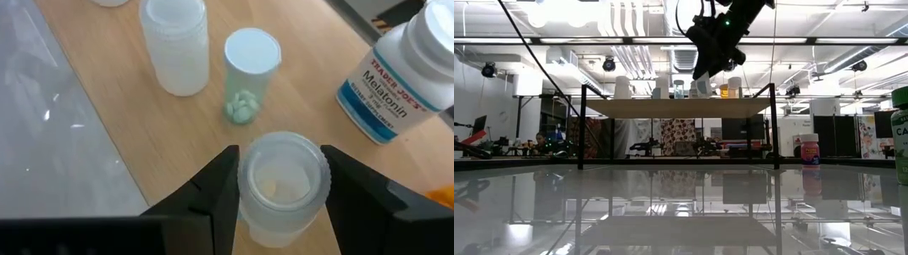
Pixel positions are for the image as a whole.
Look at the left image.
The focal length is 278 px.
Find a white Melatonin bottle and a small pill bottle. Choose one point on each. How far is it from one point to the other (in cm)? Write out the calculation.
White Melatonin bottle: at (419, 63), depth ~ 12.5 cm
Small pill bottle: at (248, 73), depth ~ 12.0 cm
Offset in the image plane ~ 7.8 cm
Depth offset = 12.5 - 12.0 = 0.5 cm
Straight-line distance = sqrt(offset in the image plane**2 + depth offset**2) = sqrt(7.8**2 + 0.5**2) = 7.8 cm
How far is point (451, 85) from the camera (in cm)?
12.6
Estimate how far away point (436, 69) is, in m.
0.121
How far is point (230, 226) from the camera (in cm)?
8.1
